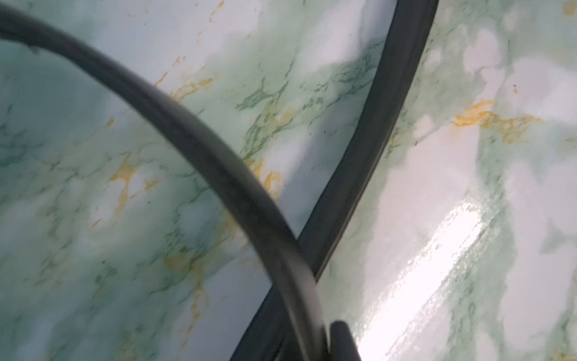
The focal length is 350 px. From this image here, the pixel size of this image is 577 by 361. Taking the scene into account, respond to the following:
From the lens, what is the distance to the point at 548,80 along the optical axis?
15.0 cm

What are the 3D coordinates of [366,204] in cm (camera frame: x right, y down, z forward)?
(3.3, 0.8, 14.4)

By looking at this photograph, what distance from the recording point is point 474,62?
0.148 meters

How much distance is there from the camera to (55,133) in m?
0.136

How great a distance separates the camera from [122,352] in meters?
0.136

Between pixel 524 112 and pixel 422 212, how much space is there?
6.4 centimetres

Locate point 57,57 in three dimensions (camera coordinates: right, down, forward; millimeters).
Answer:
(-88, -45, 137)

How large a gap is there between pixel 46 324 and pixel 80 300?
0.013 meters

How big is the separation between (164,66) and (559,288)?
0.186 meters

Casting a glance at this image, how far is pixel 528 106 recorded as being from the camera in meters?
0.149

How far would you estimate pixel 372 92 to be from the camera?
0.142 metres

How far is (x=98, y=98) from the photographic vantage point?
0.451 ft

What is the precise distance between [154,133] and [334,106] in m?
0.072

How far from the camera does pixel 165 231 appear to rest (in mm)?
138

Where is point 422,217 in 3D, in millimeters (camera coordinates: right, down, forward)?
(56, 14, 145)

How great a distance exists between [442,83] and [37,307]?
176mm

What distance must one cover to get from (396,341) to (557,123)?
0.374ft

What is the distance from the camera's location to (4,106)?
135 mm
